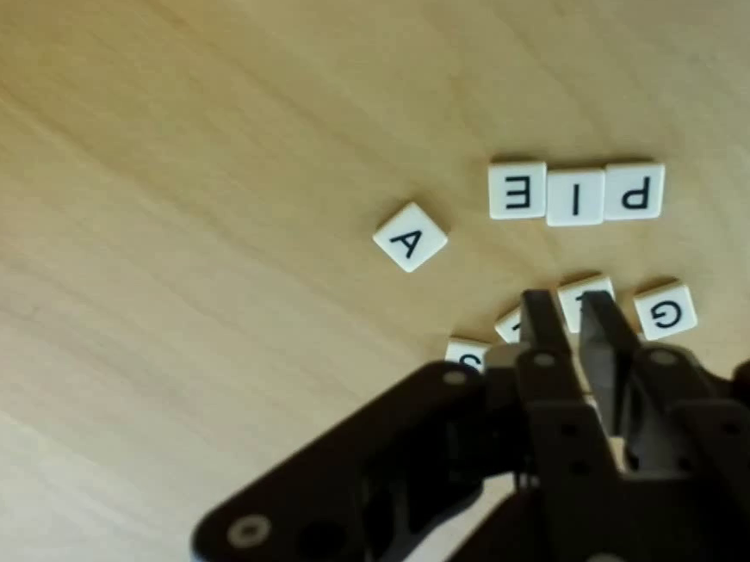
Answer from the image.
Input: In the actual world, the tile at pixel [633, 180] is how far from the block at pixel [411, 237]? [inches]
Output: ~3.0 inches
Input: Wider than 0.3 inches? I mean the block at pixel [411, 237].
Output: Yes
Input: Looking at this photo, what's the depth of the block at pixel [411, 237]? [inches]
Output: 8.4 inches from the camera.
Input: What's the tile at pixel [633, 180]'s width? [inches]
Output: Maybe 0.8 inches.
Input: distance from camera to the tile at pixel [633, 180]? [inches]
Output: Looks like 8.0 inches.
